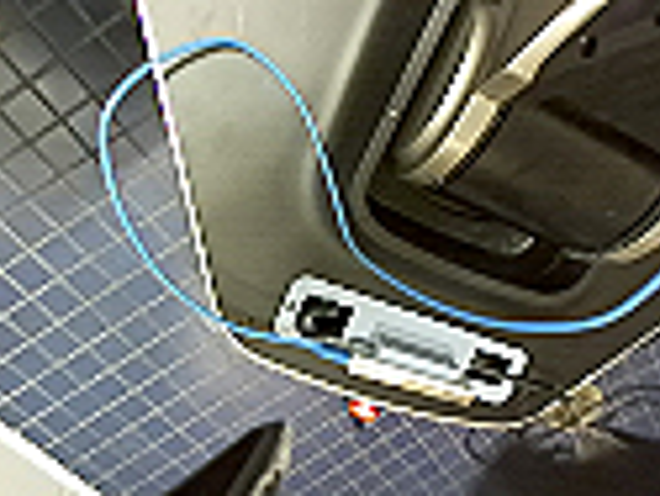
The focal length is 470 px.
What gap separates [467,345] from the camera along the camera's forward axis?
15.39 inches

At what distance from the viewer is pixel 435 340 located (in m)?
0.383

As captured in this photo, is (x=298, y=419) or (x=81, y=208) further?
(x=298, y=419)

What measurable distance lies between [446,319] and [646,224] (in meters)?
0.158

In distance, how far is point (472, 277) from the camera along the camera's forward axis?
13.79 inches

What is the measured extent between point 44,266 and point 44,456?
12.64 inches

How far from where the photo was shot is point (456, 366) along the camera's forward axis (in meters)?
0.374

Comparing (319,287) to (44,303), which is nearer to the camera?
(319,287)

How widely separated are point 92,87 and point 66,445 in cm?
55.8

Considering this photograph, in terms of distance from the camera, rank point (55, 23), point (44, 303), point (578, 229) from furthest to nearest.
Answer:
point (44, 303), point (55, 23), point (578, 229)

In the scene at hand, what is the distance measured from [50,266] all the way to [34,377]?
18.4 cm

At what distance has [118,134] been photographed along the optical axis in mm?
615

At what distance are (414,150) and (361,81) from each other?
0.072 metres

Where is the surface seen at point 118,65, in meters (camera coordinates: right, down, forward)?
(-0.256, -0.222, 0.592)

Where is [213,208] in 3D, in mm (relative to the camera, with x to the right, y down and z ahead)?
(-80, -27, 332)

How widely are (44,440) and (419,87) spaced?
2.600 ft

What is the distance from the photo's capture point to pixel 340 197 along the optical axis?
0.333 metres

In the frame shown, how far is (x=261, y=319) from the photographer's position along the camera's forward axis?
35.9 centimetres

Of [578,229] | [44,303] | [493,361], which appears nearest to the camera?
[578,229]

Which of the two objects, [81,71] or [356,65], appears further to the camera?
[81,71]

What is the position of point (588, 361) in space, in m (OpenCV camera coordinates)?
(0.242, 0.106, 0.425)

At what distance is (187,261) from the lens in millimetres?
686

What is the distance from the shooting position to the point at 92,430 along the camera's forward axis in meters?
0.762
